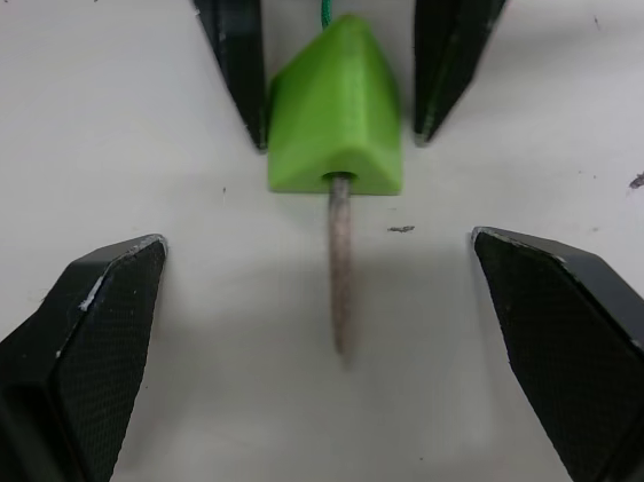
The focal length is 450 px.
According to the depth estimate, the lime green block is 3.3 in from the camera.
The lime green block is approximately 1.1 in in width.
